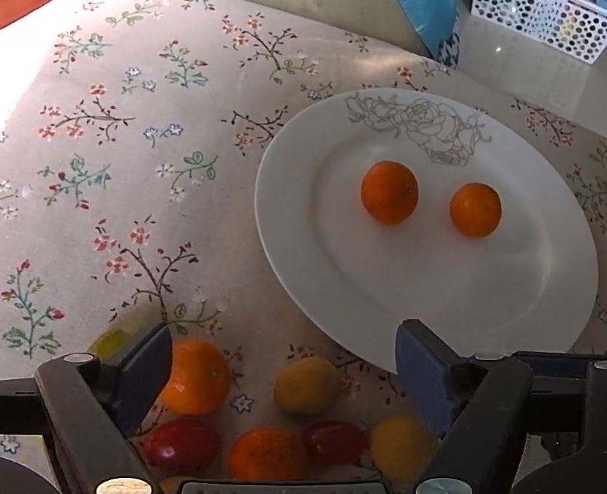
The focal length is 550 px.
Seen from the camera, the white plate at (431, 280) lies at a depth of 10.9 in.
The z-distance from the camera to the white basket at (548, 3) is 41.8 in.
Of the spot at (70, 433) and the spot at (501, 225), the one farther from the camera is the spot at (501, 225).
The camera is separated from the spot at (243, 183) by 11.9 in.
The spot at (513, 206) is at a depth of 12.6 in.
